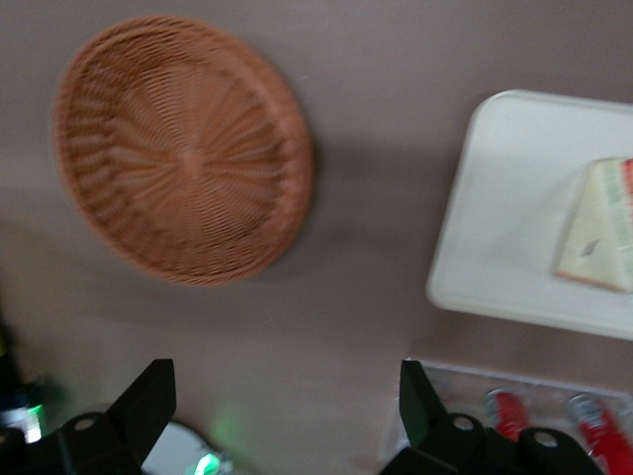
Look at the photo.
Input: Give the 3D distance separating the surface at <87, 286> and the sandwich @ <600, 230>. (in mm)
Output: ~694 mm
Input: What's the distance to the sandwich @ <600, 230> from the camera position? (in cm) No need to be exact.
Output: ~44 cm
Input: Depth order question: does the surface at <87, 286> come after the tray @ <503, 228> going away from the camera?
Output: yes
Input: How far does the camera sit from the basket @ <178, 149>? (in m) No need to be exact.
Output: ~0.45 m
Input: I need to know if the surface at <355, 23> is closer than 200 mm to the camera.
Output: no
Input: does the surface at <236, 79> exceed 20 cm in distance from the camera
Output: yes
